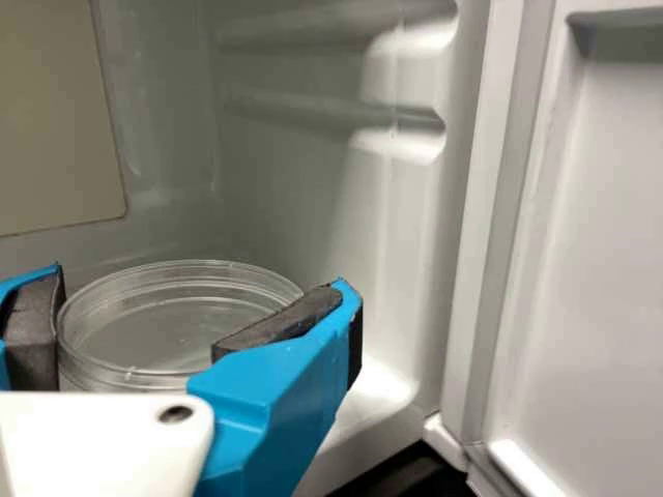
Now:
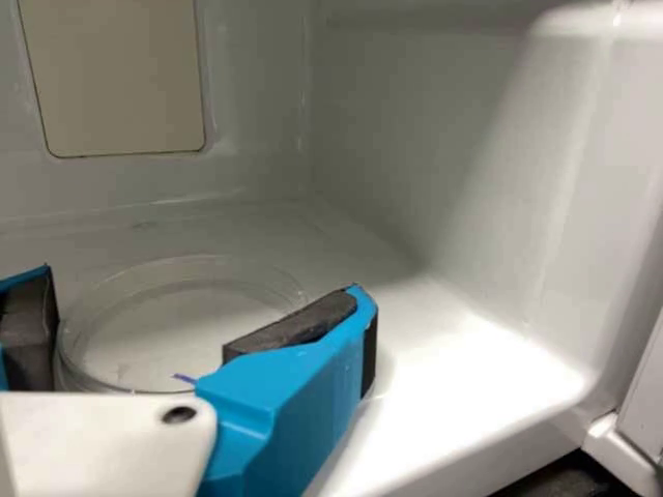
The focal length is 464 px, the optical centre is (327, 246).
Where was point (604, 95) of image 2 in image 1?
[391, 193]
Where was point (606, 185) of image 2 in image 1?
[401, 253]
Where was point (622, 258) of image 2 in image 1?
[415, 302]
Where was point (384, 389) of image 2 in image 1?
hidden
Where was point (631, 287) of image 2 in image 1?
[425, 322]
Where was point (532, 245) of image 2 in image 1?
[370, 293]
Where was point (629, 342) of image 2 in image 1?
[433, 359]
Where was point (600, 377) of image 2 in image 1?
[419, 386]
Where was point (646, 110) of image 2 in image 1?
[413, 205]
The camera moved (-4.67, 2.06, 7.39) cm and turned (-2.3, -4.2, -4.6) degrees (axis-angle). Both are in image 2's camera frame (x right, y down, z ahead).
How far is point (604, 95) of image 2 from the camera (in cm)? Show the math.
Match in image 1: (391, 193)
Lens distortion: small
With the camera's turn undone = (391, 193) rotated by (2.3, 4.2, 4.6) degrees = (431, 180)
Shift in x = 431 - 604 = -173 px
Pixels from centre = 431 - 327 = 104 px
Depth = (focal length · move right - pixels from centre · move ahead) / shift = (464 · (-4.67) - 104 · 7.39) / (-173) = (-2166.88 - 768.56) / (-173) = -2935.44 / (-173) = 17.0 cm
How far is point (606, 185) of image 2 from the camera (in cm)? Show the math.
Match in image 1: (401, 253)
Lens distortion: small
With the camera's turn undone = (401, 253) rotated by (2.3, 4.2, 4.6) degrees = (436, 242)
Shift in x = 436 - 606 = -170 px
Pixels from centre = 436 - 327 = 109 px
Depth = (focal length · move right - pixels from centre · move ahead) / shift = (464 · (-4.67) - 109 · 7.39) / (-170) = (-2166.88 - 805.51) / (-170) = -2972.39 / (-170) = 17.5 cm
